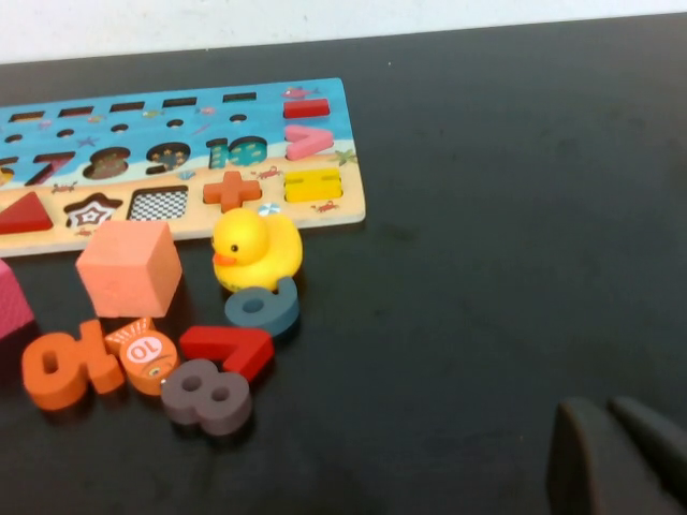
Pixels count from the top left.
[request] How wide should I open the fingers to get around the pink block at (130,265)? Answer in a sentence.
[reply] The real-world width of the pink block at (130,265) is close to 4.8 centimetres.
